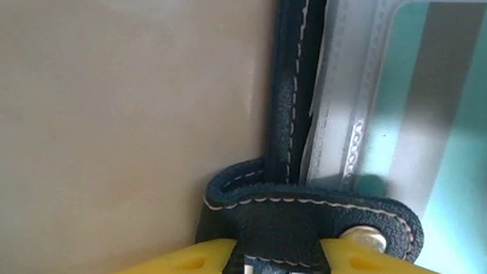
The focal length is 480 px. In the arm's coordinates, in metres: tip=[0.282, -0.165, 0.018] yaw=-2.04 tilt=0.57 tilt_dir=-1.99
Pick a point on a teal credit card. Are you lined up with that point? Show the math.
Teal credit card: pixel (482, 80)
Spot straight below the gripper: (277, 260)
Error right in the picture ~ 0.043 m
Error up in the picture ~ 0.032 m
Picture right, in the arm's axes = (cos(yaw), sin(yaw)) = (cos(-2.04), sin(-2.04)) = (-0.452, -0.892)
Picture up, in the arm's axes = (-sin(yaw), cos(yaw)) = (0.892, -0.452)
Move = error right * picture right + error up * picture up = 0.043 * (-0.452, -0.892) + 0.032 * (0.892, -0.452) = (0.009, -0.053) m
Goal = tip + move = (0.282, -0.165) + (0.009, -0.053) = (0.291, -0.218) m
Length of the move = sqrt(0.009**2 + (-0.053)**2) = 0.054 m
Lined up (within 0.02 m)? 0.054 >= 0.02, so no
